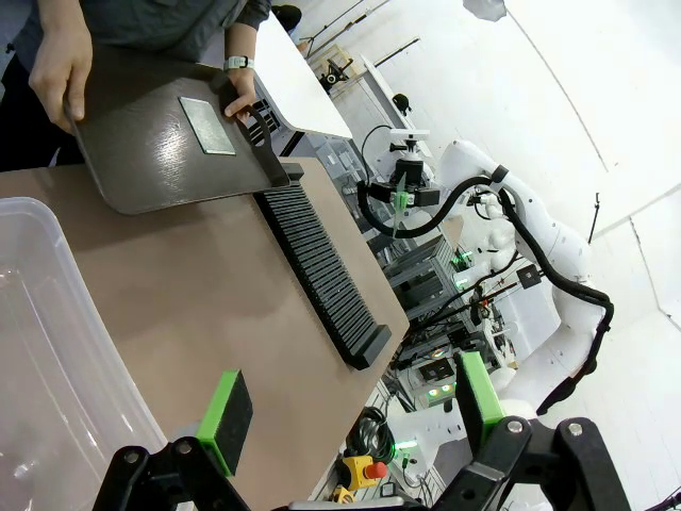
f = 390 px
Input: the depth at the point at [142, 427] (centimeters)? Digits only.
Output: 29.8
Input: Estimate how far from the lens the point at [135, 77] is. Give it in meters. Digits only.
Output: 0.484
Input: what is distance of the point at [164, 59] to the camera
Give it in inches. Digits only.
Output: 22.1
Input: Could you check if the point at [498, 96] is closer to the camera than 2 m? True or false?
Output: false
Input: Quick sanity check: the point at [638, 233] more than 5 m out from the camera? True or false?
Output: false
